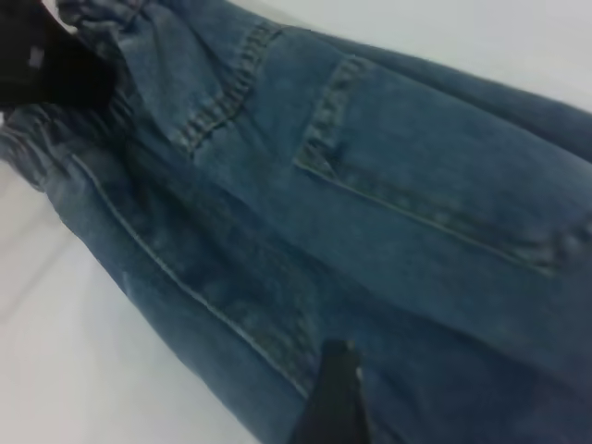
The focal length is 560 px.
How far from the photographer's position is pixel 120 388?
28.7 cm

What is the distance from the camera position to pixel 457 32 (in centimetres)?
30.3

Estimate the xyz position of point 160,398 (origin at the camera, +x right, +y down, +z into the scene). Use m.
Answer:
(-0.065, 0.085, 0.280)

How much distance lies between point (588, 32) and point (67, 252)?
0.30 m

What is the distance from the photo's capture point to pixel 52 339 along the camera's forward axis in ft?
1.00

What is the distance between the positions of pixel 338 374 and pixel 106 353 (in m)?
0.22

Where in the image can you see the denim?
[370, 231]

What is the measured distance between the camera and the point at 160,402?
0.917 ft

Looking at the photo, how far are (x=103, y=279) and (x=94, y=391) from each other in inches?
2.28

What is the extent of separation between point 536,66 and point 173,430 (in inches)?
10.02

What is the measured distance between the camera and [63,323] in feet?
1.00

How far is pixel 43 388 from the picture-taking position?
0.971 ft

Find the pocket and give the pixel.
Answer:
(435, 176)

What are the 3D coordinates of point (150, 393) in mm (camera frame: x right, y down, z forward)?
(-70, 83, 282)

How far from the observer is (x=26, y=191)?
33.4 cm

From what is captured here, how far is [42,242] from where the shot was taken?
0.32 m
